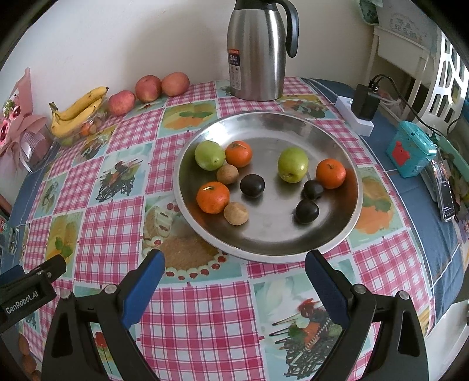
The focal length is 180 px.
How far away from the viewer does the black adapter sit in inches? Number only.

9.1

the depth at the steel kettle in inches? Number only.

12.1

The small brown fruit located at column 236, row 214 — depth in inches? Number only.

7.3

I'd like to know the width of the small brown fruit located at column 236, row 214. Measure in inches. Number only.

1.0

